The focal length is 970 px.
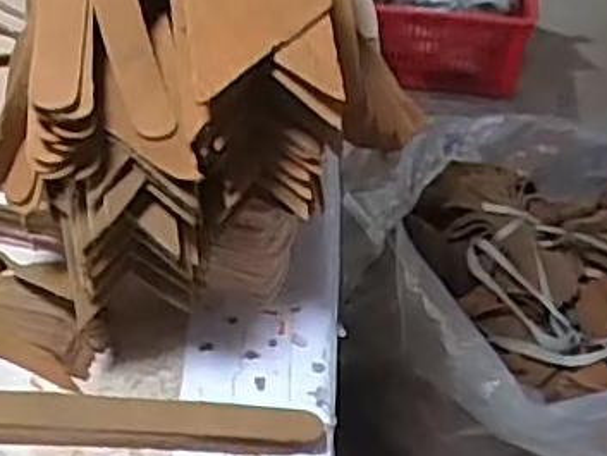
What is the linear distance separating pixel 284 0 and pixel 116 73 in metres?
0.068

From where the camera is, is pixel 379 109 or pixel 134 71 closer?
pixel 134 71

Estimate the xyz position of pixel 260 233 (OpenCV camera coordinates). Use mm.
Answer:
(-19, 2, 420)

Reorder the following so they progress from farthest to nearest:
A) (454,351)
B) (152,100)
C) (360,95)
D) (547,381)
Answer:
(547,381)
(454,351)
(360,95)
(152,100)

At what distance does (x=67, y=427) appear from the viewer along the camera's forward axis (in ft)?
1.262

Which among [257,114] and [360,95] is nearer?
[257,114]

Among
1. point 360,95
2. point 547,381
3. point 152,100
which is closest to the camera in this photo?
point 152,100

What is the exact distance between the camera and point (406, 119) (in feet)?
1.530

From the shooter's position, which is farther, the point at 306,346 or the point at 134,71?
the point at 306,346

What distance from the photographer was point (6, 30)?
0.460m

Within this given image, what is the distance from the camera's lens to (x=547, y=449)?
57.5 centimetres

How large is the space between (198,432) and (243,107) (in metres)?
0.131

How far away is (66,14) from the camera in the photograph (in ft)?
1.145

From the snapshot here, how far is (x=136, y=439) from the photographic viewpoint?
0.387 metres

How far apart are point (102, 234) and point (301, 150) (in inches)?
3.30

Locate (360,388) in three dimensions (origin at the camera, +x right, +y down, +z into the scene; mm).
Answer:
(38, 109, 662)

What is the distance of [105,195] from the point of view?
0.356 m

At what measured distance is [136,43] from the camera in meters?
0.356

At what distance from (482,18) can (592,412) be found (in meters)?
1.661

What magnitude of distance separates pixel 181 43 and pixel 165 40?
15mm

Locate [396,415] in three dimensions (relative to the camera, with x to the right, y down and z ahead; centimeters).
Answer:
(6.1, 12.5, 64.7)

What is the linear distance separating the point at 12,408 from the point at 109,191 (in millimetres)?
105

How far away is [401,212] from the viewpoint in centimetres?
75.2
